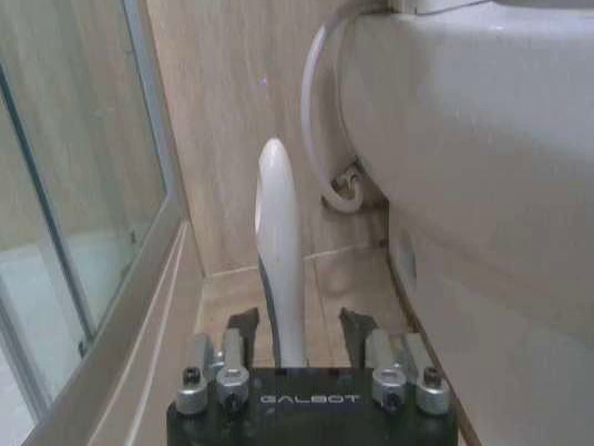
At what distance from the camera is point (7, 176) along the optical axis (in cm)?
34.2

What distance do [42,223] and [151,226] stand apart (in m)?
0.245

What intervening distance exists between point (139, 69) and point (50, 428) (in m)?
0.466

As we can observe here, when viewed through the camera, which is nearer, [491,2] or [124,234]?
[491,2]

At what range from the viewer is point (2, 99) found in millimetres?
348

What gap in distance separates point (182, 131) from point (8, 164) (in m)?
0.379

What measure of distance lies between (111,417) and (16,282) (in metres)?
0.155

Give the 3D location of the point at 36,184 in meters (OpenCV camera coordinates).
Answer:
(-0.287, -0.031, 0.384)

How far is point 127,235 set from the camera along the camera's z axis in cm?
56.1

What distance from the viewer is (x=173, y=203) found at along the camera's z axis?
2.212 ft

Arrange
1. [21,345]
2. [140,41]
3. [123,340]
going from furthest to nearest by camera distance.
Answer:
[140,41], [123,340], [21,345]

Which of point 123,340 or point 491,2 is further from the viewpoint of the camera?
point 123,340

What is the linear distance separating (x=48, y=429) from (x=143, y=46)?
0.485 metres

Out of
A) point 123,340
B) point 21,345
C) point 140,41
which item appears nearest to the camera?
point 21,345

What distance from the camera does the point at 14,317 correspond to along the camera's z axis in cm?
32.3

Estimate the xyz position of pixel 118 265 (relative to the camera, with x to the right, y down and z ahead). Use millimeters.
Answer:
(-264, 47, 520)

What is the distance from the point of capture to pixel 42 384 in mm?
334

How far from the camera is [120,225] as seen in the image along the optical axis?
0.552 meters

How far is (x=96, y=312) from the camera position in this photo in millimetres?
446

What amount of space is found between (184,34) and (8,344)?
497 millimetres

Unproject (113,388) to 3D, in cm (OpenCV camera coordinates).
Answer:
(-22.2, 15.0, 42.8)

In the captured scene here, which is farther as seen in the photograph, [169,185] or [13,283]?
[169,185]

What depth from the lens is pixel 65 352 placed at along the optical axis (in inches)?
14.76
